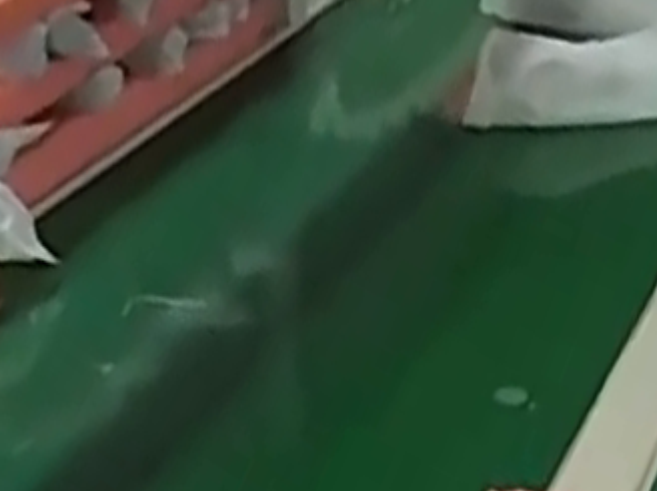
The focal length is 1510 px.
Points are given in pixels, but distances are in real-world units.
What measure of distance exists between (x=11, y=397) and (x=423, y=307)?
600mm

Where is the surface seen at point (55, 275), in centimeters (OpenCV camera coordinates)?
(-16.9, 1.9, 92.6)

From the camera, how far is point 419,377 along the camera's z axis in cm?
152.8

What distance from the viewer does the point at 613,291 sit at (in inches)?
54.60

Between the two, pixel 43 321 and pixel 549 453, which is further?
pixel 549 453

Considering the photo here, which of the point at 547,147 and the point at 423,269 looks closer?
the point at 547,147

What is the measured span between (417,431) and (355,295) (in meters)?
0.254

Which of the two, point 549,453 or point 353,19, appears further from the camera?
point 549,453

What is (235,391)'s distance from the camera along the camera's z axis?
5.124 ft

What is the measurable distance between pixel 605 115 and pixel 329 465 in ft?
2.189

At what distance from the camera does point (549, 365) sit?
1.503 m

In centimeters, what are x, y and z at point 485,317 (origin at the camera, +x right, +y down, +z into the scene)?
(14.6, 6.7, 143.0)

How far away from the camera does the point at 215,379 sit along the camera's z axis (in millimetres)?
1547

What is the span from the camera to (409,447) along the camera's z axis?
64.30 inches

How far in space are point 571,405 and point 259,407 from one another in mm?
319

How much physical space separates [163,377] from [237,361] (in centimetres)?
24.0

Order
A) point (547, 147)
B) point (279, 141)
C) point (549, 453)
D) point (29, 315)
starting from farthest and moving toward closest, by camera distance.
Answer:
point (549, 453)
point (279, 141)
point (547, 147)
point (29, 315)

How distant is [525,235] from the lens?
1.288m

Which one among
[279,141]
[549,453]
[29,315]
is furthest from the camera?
[549,453]

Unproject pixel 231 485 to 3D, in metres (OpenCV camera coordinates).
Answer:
(-0.108, 0.267, 1.680)

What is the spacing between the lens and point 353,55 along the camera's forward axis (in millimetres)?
1471

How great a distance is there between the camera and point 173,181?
1.168 meters

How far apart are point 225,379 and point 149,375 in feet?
0.905
